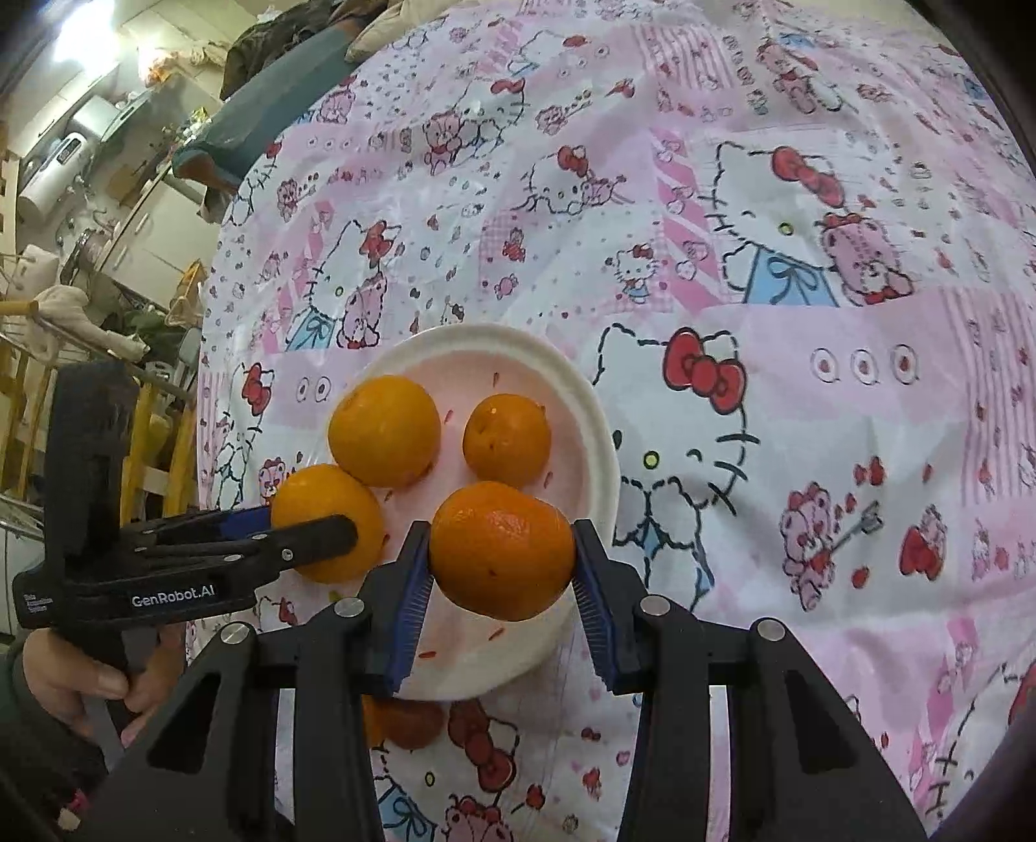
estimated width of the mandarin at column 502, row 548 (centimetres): 3.9
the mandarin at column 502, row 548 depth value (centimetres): 9.4
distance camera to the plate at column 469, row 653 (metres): 0.161
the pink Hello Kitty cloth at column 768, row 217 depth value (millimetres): 161
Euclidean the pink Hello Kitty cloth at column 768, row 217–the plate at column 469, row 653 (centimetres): 27.2
